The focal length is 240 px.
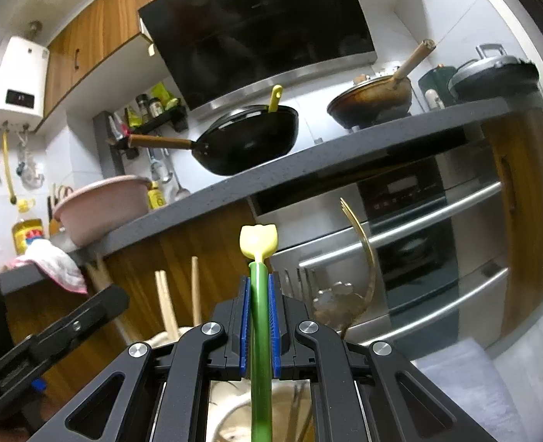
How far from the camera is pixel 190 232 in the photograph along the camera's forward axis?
46.8 cm

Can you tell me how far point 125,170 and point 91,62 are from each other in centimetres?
61.4

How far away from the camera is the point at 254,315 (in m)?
0.108

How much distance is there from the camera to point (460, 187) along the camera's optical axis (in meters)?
0.394

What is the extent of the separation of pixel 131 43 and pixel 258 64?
0.554m

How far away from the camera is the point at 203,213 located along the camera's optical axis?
1.416ft

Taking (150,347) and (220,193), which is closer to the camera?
(150,347)

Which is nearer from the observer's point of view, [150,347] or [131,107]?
[150,347]

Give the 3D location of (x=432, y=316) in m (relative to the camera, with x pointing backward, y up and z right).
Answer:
(-0.396, -0.201, 0.347)

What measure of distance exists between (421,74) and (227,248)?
120.1 centimetres

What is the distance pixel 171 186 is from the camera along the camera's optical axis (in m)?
1.031

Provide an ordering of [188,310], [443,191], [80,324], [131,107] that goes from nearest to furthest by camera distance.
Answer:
[80,324] → [443,191] → [188,310] → [131,107]

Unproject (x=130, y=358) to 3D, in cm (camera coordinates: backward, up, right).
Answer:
(-5.7, -4.4, -4.5)

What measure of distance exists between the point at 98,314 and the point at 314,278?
39.4 cm

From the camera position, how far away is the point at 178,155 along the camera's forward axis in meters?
1.037

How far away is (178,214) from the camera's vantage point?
438 mm

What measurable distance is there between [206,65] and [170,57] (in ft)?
0.539

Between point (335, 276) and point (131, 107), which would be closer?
point (335, 276)

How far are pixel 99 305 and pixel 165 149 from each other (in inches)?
41.19

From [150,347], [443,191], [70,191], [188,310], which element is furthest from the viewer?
[70,191]

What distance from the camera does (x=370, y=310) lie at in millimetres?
446

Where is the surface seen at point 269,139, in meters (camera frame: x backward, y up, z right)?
(-0.640, 0.226, -0.003)

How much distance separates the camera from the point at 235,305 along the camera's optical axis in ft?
0.308
